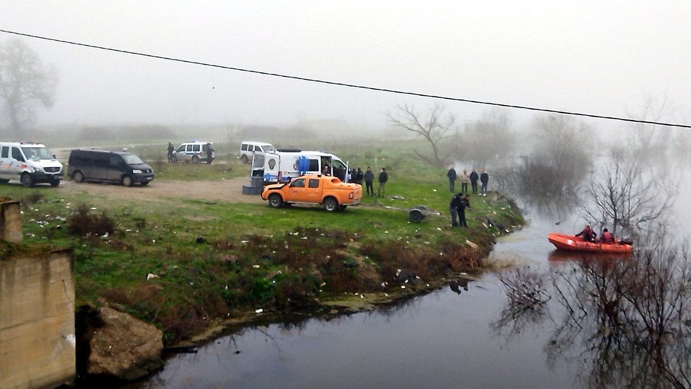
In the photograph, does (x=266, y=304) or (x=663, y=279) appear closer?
(x=663, y=279)

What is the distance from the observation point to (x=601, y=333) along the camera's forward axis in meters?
15.3

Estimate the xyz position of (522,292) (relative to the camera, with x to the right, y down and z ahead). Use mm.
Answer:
(5033, 2793, 17562)

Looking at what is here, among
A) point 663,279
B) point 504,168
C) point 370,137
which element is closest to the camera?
point 663,279

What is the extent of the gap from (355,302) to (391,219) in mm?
7239

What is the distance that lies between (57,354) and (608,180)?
2207 cm

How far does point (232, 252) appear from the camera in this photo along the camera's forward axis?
1777cm

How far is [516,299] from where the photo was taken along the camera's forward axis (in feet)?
57.7

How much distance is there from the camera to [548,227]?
29953 millimetres

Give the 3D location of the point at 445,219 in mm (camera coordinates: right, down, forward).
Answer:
(4164, 1033, 25672)

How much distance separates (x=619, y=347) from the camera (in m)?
14.8

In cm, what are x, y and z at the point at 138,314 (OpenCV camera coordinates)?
(-463, 269, 1388)

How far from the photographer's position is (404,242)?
21312 millimetres

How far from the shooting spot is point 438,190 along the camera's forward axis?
111 feet

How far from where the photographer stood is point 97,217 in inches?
719

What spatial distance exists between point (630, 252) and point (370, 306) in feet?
26.8

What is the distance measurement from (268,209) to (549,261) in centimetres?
1071

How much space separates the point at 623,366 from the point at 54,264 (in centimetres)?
1220

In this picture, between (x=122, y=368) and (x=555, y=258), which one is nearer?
(x=122, y=368)

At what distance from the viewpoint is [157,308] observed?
1435 cm

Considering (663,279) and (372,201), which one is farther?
(372,201)

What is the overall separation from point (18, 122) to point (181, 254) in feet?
144

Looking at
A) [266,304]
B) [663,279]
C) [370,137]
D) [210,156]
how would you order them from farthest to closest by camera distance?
[370,137] → [210,156] → [266,304] → [663,279]
